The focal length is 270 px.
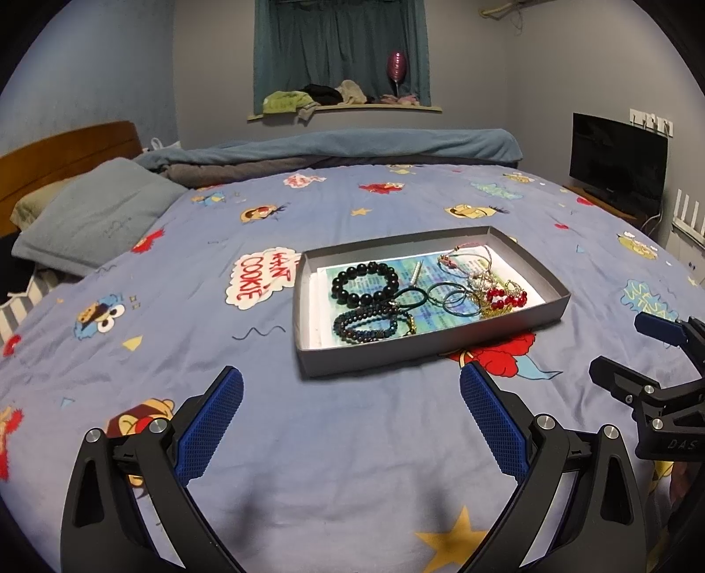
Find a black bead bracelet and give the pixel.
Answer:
[365,283]

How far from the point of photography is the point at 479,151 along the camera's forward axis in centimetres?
101.5

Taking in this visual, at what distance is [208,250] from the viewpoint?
0.462m

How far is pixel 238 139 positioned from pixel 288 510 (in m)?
2.394

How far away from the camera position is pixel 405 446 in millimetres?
170

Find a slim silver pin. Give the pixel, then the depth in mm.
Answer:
(417, 272), 347 mm

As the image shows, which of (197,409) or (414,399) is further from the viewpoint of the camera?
(414,399)

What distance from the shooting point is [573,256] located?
0.359 m

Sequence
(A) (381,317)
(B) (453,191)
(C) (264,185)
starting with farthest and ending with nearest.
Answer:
(C) (264,185), (B) (453,191), (A) (381,317)

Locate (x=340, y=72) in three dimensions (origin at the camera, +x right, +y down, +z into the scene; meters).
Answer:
(-0.118, -2.157, 2.038)

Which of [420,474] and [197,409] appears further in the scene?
[420,474]

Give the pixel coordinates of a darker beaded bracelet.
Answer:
(366, 325)

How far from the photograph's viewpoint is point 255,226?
54.5 cm

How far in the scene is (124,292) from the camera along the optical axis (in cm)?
34.4

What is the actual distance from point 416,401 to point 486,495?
0.319ft

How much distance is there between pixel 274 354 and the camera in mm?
256

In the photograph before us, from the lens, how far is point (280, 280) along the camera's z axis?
35.6cm

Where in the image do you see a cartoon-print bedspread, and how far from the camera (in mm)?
(353,463), 162 mm

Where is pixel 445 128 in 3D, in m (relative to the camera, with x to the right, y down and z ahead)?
(0.821, -1.432, 1.990)

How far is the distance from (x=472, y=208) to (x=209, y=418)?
2.029ft

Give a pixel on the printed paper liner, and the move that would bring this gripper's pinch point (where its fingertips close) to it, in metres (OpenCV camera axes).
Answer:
(423,318), offset (0.077, -0.006, 0.153)

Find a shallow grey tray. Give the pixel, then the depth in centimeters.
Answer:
(423, 351), 23.1 centimeters

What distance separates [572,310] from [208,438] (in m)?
0.371
